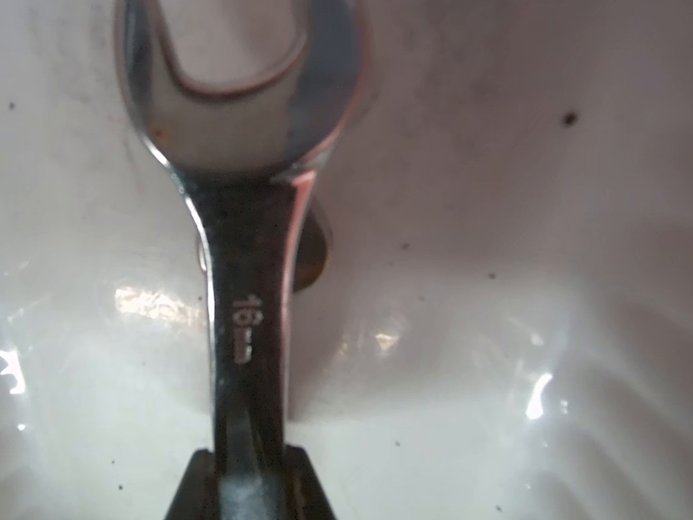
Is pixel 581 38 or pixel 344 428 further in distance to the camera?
pixel 344 428

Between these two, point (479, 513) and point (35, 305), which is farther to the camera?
point (479, 513)

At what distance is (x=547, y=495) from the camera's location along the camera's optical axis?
115 mm

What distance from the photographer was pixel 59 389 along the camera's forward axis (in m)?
0.099

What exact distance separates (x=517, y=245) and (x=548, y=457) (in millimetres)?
50

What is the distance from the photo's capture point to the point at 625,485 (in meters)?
0.098

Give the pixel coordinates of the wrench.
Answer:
(225, 133)

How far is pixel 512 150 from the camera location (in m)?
0.089

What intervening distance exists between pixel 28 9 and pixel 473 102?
0.084 m

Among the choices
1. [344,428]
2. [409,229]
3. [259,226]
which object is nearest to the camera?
[259,226]

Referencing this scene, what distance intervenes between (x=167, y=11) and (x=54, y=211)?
0.046 metres

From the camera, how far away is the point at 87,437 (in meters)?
0.107

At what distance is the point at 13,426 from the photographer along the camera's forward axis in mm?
98

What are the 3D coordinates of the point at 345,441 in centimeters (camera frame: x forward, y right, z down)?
(11.8, -0.2, 4.6)

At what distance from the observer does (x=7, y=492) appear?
0.101 meters

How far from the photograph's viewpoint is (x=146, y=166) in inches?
3.07

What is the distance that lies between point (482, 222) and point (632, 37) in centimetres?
3.7

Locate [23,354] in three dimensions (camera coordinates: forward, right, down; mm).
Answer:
(93, -85, 24)
